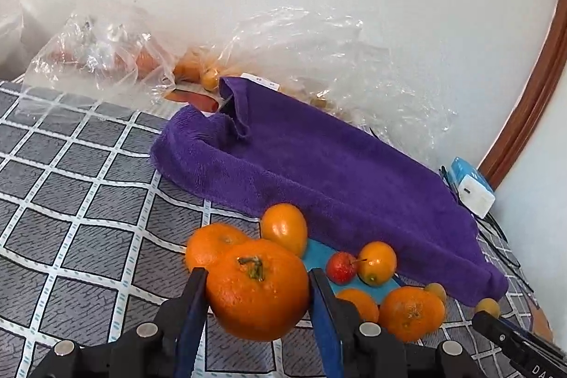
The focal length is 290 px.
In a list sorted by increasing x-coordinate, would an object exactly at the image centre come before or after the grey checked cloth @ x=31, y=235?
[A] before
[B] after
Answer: [B]
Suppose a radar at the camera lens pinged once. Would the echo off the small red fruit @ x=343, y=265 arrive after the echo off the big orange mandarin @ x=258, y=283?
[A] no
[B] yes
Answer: [B]
